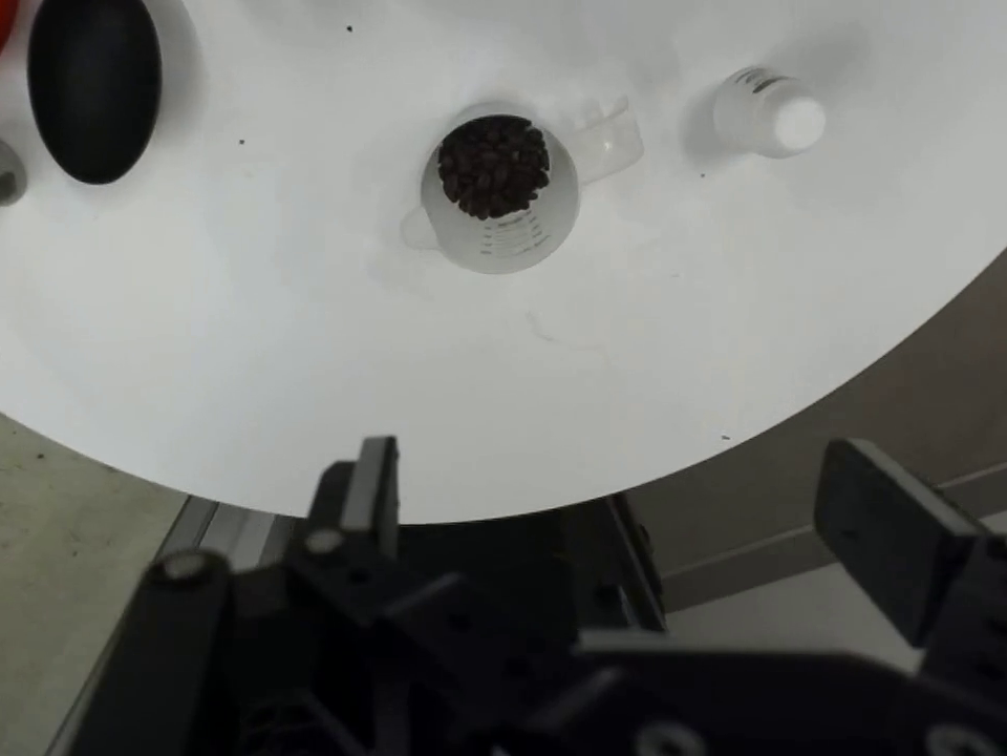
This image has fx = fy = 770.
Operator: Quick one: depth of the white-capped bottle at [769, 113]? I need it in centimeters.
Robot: 38.8 cm
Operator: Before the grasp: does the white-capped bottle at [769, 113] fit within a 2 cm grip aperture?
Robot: no
